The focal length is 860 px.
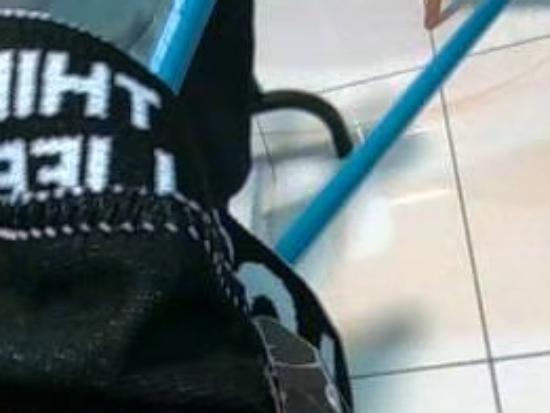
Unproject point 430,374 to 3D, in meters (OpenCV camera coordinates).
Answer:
(0.184, 0.202, 1.050)

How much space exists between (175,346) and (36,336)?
1.4 cm

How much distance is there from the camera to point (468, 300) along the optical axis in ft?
3.626

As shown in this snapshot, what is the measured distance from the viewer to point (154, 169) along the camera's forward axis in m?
0.094

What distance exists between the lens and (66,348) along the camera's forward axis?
7.8 centimetres

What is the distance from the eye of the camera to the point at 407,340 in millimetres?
1089

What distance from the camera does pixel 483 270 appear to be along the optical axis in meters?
1.129

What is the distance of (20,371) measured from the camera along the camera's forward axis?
7.8 cm

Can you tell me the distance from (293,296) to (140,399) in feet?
0.166

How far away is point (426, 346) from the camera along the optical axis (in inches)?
42.41

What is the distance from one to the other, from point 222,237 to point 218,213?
0.034 feet

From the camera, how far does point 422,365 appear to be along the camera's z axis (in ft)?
3.483

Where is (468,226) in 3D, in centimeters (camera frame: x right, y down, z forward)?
(25.6, 2.8, 118.6)

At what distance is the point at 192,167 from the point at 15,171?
0.065 ft

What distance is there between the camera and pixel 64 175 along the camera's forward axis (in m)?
0.091

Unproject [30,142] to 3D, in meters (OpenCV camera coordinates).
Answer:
(-0.027, -0.007, 0.093)
